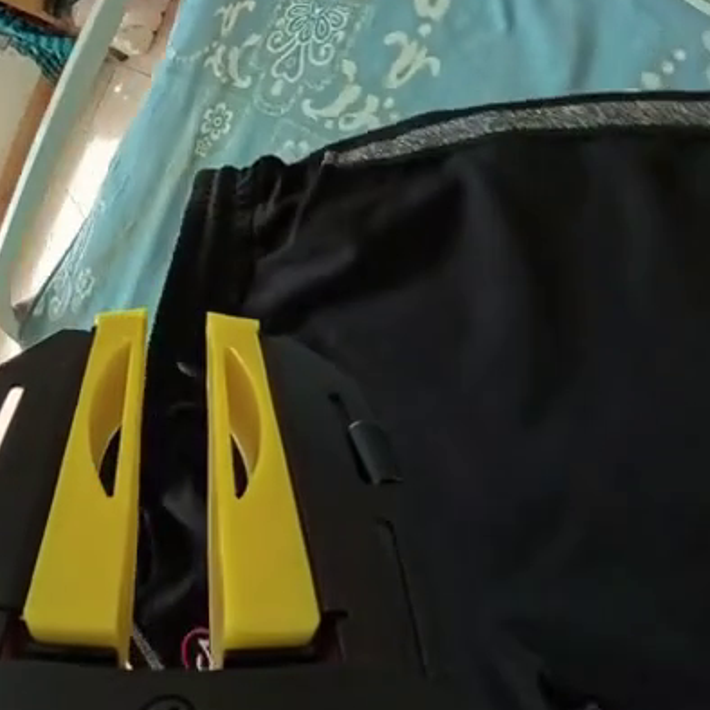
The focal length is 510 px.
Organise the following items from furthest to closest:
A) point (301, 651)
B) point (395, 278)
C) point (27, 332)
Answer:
point (27, 332), point (395, 278), point (301, 651)

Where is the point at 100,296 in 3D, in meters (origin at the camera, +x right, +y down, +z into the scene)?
(-0.284, -0.067, 0.518)

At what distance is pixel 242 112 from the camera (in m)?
0.43

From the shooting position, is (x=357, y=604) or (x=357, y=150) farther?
(x=357, y=150)

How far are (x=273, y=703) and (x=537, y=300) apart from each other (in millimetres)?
248

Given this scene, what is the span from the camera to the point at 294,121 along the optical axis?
0.39 metres

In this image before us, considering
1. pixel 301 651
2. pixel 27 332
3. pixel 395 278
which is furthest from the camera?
pixel 27 332

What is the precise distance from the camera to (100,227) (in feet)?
1.77

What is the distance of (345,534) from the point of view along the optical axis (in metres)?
0.08

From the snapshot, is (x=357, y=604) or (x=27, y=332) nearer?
(x=357, y=604)

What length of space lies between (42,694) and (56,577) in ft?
0.06

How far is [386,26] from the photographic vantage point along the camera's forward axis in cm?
35.1

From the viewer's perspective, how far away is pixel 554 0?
0.917 ft

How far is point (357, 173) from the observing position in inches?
12.62

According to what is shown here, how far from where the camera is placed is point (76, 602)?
0.181 feet

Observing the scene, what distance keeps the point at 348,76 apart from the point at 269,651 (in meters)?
0.40

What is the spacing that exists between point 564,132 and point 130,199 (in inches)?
17.43

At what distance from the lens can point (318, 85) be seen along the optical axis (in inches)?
15.08

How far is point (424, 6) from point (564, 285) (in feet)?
0.76

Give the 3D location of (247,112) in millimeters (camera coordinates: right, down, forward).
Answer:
(-85, -220, 424)

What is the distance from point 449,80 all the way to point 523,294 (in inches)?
6.23

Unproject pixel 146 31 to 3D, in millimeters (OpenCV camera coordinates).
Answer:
(-671, -1201, 1520)
